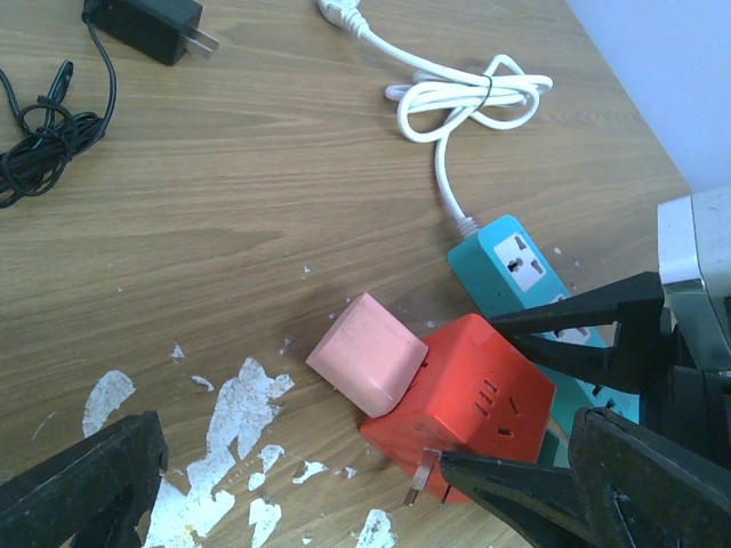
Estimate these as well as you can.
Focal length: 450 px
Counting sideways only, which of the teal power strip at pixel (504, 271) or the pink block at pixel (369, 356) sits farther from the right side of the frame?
the pink block
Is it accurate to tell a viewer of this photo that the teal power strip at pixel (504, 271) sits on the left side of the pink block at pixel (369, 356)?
no
